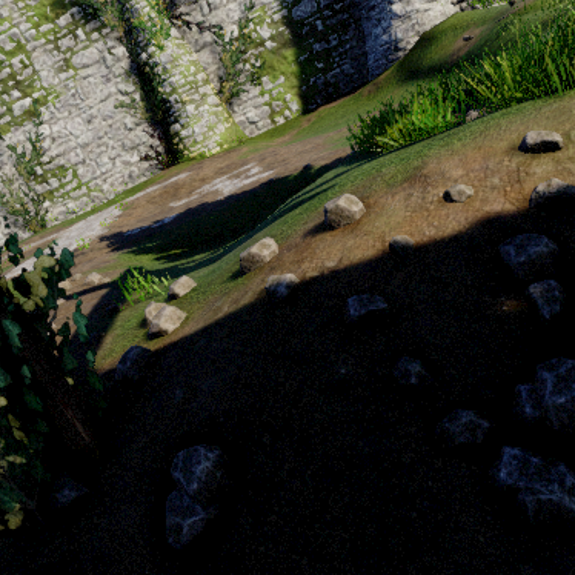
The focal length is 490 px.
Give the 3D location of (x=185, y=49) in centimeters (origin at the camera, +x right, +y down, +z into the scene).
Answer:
(-464, -1077, 2162)

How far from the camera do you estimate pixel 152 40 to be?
21024mm

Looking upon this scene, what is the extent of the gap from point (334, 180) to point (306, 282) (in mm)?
2147

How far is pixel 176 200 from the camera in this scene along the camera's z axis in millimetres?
16972

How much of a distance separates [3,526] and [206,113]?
71.3 feet

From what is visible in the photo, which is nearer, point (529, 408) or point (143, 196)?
point (529, 408)

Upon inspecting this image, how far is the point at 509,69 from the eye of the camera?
14.5 feet

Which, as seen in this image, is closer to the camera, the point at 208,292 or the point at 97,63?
the point at 208,292

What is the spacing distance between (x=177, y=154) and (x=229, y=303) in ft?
67.7

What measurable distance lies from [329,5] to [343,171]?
20375 mm

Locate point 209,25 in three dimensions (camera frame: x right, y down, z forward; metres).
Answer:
(-3.52, -11.82, 21.58)

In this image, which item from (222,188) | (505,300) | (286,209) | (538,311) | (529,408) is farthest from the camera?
(222,188)

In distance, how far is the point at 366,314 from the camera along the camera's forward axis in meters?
2.79

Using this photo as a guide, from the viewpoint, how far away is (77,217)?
2176 centimetres

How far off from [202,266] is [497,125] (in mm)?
3707

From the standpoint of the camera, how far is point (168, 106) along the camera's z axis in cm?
2202

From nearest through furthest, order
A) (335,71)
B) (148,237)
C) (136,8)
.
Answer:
(148,237) → (136,8) → (335,71)

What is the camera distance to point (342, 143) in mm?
14340

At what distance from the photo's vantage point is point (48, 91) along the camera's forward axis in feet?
71.6

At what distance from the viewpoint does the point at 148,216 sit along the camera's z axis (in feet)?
52.3

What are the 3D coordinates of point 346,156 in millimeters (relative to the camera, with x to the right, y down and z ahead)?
(1368, -3141, 11738)

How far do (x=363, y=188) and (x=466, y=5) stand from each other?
806 inches

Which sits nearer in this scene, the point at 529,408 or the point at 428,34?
the point at 529,408
